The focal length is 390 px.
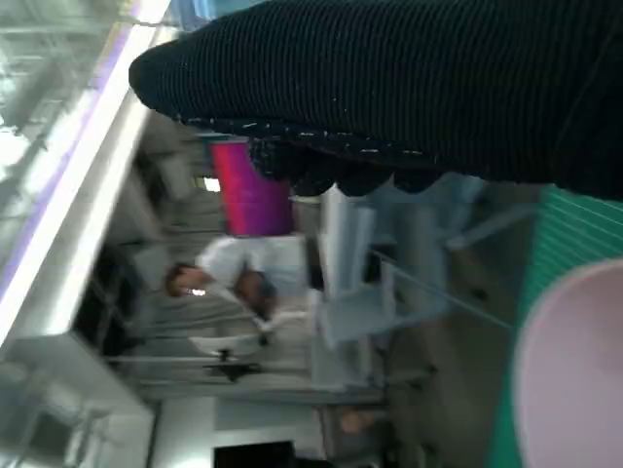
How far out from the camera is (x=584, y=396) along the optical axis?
0.25 m

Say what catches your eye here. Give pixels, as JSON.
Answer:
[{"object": "person", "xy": [234, 273]}]

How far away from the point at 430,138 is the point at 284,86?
26 millimetres

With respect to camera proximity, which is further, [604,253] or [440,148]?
[604,253]

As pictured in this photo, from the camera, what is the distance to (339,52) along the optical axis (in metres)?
0.06

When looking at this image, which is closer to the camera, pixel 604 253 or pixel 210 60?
pixel 210 60

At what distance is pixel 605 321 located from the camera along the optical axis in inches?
9.10

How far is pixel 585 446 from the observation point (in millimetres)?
244

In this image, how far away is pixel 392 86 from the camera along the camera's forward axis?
62mm

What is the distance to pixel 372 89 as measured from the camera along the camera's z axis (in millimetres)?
63

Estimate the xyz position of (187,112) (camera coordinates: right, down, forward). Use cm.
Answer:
(-2.4, -2.4, 7.7)

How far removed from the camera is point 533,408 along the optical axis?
0.25 meters

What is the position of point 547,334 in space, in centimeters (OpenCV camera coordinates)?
(14.9, 6.4, 24.5)

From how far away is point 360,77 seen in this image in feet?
0.21

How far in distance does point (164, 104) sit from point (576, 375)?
289 mm
